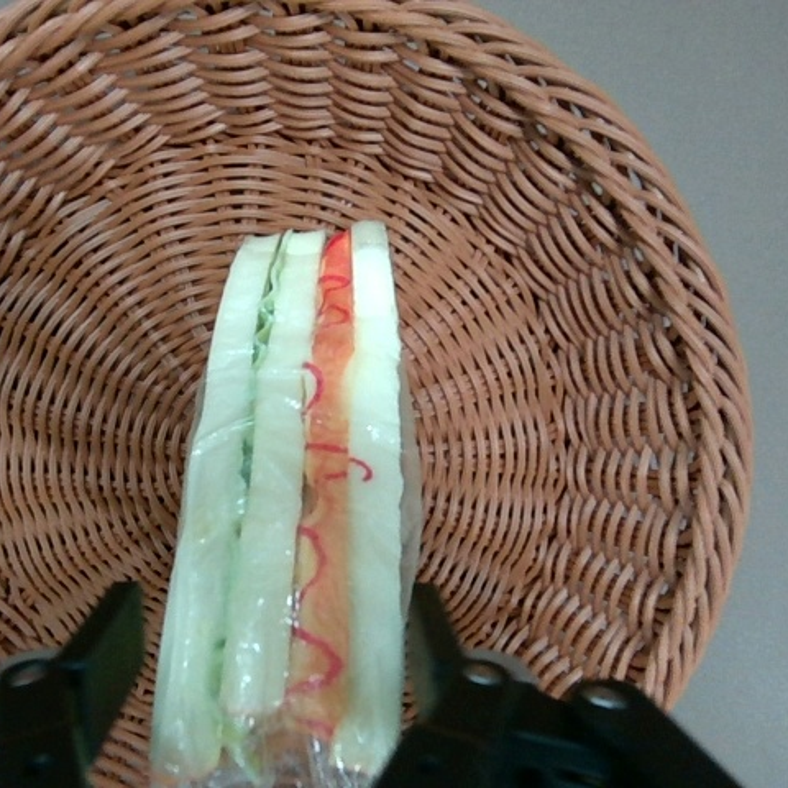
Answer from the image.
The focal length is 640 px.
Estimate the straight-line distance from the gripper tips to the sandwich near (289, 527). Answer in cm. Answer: 3.8 centimeters from the fingertips.
